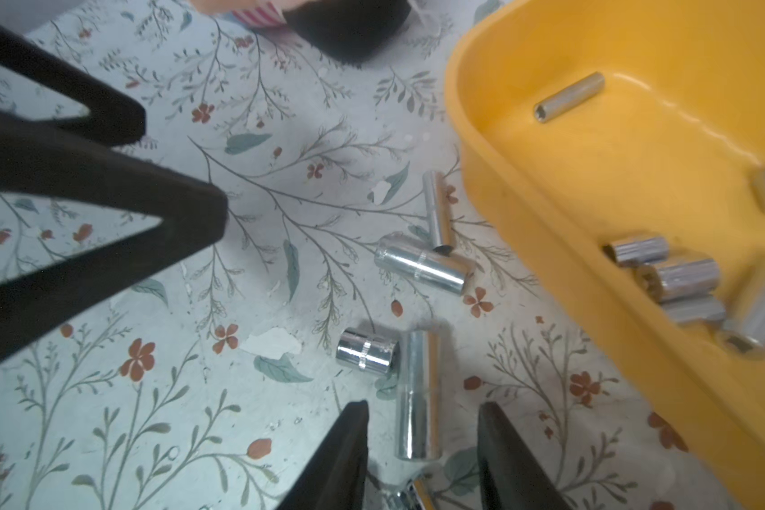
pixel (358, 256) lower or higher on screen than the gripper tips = higher
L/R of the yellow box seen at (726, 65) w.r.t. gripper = right
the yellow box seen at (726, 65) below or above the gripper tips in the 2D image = above
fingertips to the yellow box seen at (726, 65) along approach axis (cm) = 12.5
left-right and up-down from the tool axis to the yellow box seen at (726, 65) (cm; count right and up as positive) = (16.4, 9.8)
